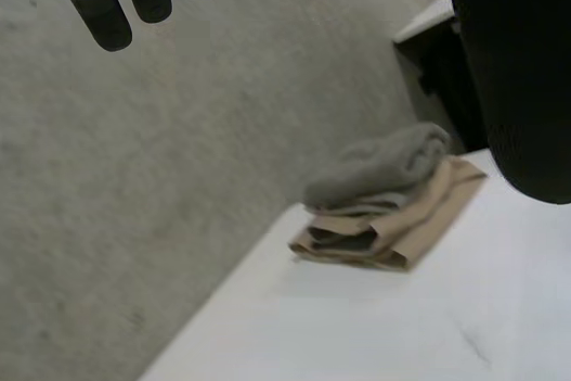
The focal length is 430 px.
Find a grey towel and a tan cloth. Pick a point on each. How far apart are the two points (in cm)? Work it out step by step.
Grey towel: pixel (393, 163), depth: about 58.6 cm
Tan cloth: pixel (391, 240), depth: about 54.2 cm
Difference across the image: about 9.8 cm
Depth difference = 58.6 - 54.2 = 4.4 cm
Distance = sqrt(difference across the image^2 + depth difference^2) = sqrt(9.8^2 + 4.4^2) = 10.7 cm
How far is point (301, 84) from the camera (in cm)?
118.2
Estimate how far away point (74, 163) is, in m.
0.68
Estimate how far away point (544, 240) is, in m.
0.45
